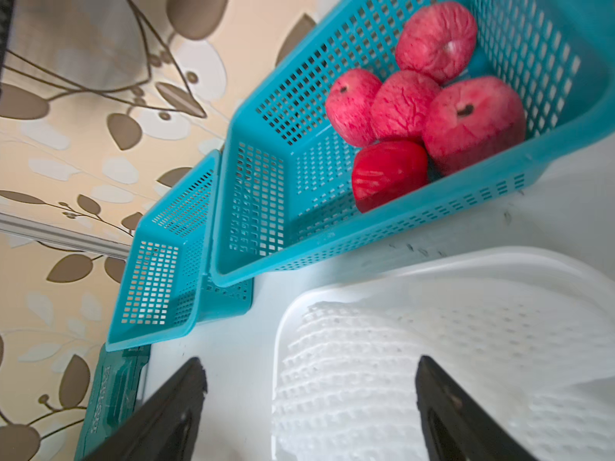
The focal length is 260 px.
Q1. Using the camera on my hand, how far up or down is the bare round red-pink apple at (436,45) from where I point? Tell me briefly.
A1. Looks like 12.2 centimeters up.

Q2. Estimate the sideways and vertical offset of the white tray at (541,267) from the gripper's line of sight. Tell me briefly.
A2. Jog 13.4 centimeters to the right and 0.3 centimeters up.

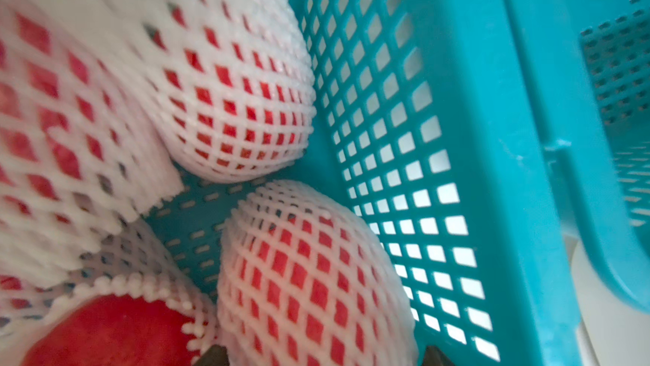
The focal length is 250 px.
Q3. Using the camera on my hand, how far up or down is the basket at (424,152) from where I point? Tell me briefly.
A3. Looks like 6.6 centimeters up.

